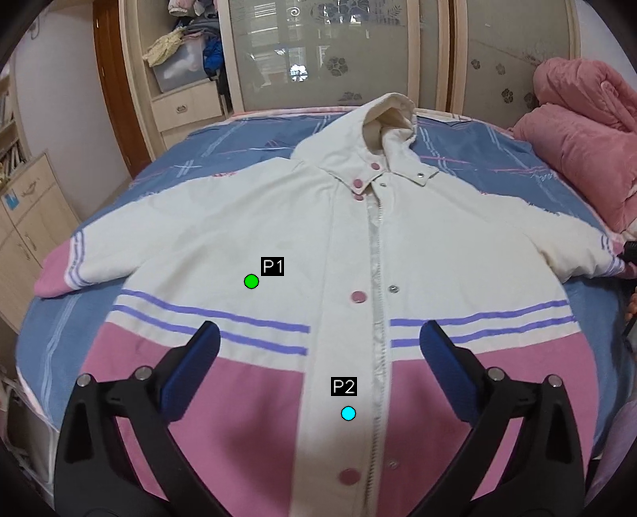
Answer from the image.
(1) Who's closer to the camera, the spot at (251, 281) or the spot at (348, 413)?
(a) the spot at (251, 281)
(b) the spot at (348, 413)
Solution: b
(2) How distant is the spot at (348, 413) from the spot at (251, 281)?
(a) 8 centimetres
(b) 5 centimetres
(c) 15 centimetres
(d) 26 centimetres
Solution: c
